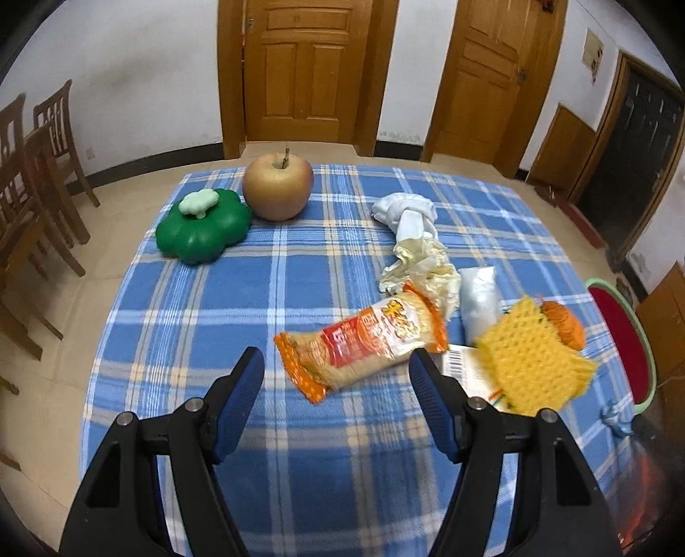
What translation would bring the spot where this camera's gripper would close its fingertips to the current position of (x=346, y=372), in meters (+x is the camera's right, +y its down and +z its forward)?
(0.004, 0.016, 0.014)

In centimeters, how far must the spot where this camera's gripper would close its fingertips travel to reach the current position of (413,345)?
4.5

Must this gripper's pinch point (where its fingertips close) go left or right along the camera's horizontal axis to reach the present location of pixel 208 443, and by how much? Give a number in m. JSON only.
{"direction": "left", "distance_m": 0.038}

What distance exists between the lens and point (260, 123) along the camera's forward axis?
1560mm

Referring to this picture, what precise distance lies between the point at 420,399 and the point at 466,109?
2.223 m

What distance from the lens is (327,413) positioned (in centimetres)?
14.4

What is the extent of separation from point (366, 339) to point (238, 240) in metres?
0.149

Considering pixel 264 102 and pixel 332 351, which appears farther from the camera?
pixel 264 102

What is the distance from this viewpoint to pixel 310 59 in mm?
1227

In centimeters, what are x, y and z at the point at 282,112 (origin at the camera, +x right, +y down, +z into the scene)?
(-39.8, -118.2, 152.3)

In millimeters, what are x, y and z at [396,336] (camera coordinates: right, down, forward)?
(33, 31, 147)

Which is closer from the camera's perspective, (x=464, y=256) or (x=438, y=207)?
(x=464, y=256)

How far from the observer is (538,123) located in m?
1.392

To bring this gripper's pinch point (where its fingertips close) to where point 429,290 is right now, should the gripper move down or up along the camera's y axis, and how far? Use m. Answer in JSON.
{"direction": "up", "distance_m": 0.030}

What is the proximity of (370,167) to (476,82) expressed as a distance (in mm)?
1946

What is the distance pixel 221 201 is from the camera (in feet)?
0.732

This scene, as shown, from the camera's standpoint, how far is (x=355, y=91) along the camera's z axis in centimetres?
141.1

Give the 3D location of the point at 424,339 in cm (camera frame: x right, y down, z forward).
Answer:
(5.0, 3.3, 14.7)

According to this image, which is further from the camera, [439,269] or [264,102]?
[264,102]

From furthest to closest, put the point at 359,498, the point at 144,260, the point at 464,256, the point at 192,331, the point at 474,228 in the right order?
the point at 474,228, the point at 464,256, the point at 144,260, the point at 192,331, the point at 359,498

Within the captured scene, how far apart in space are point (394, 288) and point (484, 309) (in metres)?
0.071

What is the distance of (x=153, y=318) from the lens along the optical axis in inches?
6.59

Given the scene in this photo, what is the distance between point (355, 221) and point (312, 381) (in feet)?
0.552

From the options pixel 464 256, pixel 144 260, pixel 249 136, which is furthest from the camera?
pixel 249 136

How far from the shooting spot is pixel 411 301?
6.13 inches

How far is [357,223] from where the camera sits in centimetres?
26.1

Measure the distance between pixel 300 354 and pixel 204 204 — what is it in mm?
155
